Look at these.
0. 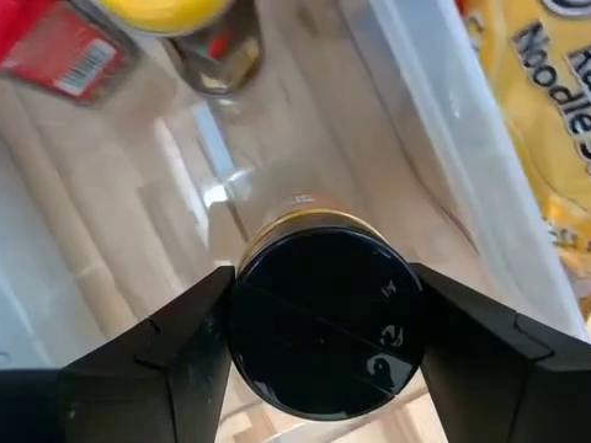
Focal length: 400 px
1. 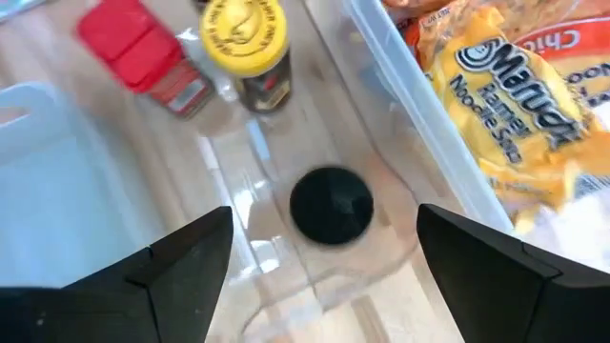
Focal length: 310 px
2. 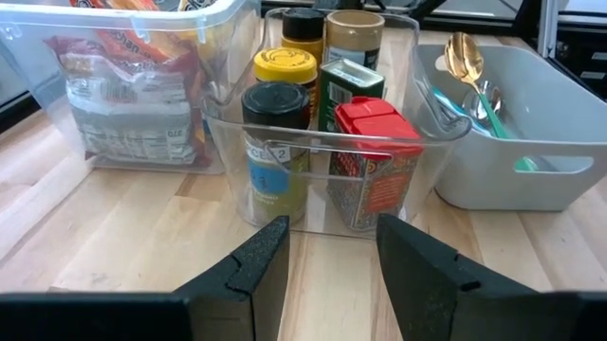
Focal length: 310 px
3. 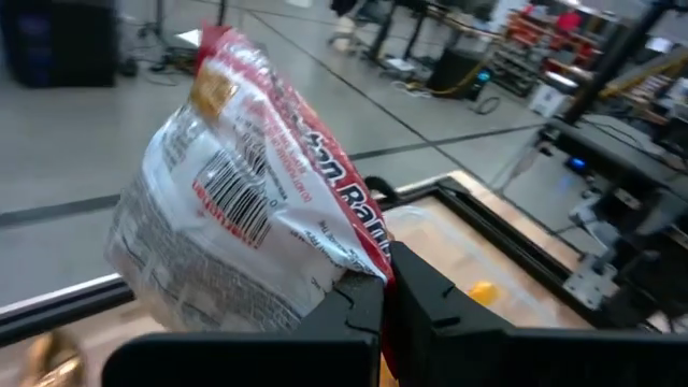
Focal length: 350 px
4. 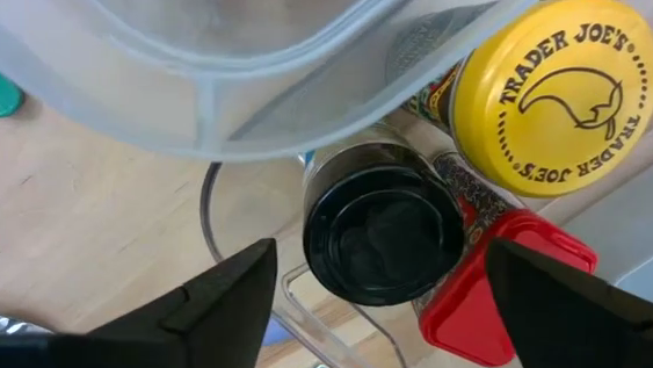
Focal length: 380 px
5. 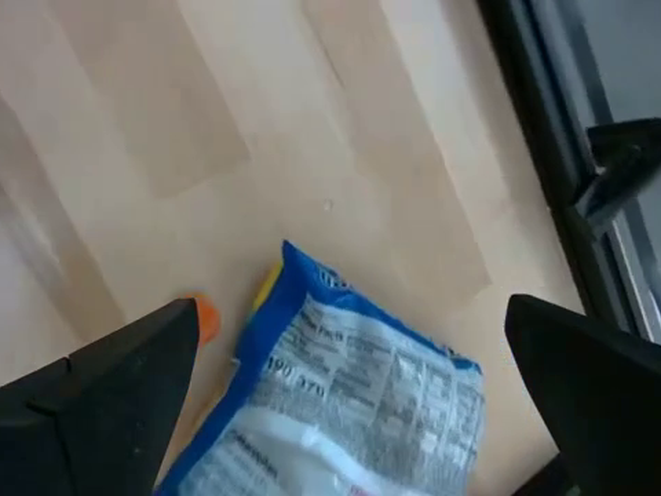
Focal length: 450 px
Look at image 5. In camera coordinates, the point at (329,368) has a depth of eighteen centimetres.
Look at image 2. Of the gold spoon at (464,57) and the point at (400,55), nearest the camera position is the gold spoon at (464,57).
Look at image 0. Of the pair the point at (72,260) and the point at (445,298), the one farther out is the point at (72,260).
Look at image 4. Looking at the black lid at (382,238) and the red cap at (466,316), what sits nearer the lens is the black lid.
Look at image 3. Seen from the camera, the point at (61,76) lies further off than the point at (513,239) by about one hundred thirty-seven centimetres.
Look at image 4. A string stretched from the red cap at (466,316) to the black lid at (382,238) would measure seven centimetres.
